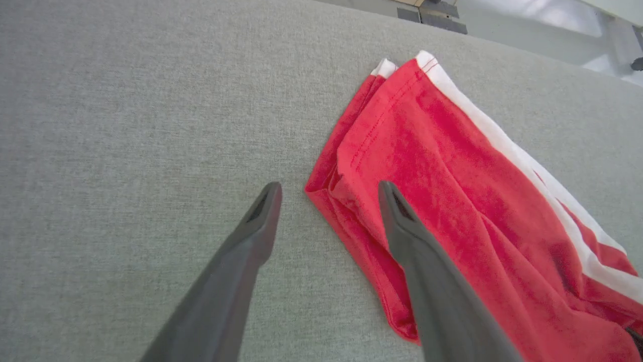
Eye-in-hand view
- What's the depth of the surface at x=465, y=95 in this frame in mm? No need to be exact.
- about 216 millimetres
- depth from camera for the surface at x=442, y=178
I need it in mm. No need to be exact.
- about 172 millimetres
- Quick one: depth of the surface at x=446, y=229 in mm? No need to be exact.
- about 165 millimetres
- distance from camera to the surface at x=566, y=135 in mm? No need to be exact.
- about 241 millimetres
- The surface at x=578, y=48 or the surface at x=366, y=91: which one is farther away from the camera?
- the surface at x=578, y=48
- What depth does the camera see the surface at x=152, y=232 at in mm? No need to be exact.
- about 133 millimetres
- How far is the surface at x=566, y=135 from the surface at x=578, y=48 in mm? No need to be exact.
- about 1135 millimetres
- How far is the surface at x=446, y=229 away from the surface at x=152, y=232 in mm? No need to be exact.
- about 181 millimetres
